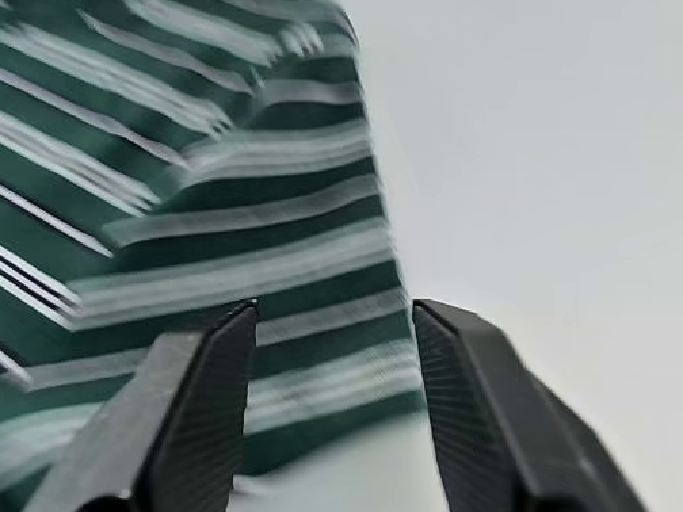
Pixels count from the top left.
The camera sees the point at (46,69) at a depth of 17.0 cm.
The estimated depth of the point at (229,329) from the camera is 7.9 cm.
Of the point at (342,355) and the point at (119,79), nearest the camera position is the point at (342,355).
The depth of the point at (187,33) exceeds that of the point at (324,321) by 5.1 cm.
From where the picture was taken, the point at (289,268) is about 13.7 cm away.
